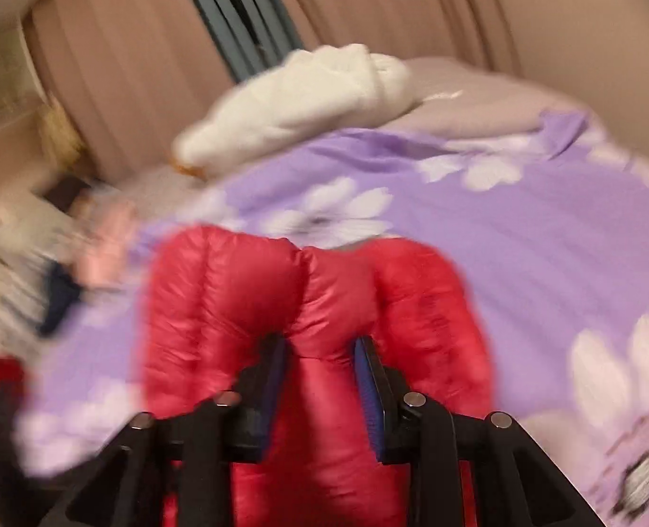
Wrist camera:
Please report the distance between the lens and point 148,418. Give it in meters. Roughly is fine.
about 0.06 m
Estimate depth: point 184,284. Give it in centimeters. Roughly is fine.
about 11 cm
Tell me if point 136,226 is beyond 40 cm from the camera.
yes
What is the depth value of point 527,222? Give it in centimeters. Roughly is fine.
about 26 cm
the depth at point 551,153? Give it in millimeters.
about 325 mm
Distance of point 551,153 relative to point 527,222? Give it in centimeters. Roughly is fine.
about 19 cm
